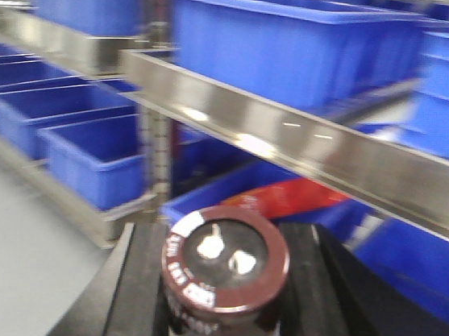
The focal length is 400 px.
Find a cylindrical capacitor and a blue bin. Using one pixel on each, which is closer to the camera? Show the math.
Cylindrical capacitor: at (226, 259), depth ≈ 9.9 cm
Blue bin: at (116, 183), depth ≈ 128.7 cm
Comparison: 9.9 < 128.7
Answer: cylindrical capacitor
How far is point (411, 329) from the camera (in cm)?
7.1
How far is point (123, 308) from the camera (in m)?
0.085
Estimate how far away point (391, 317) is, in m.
0.075
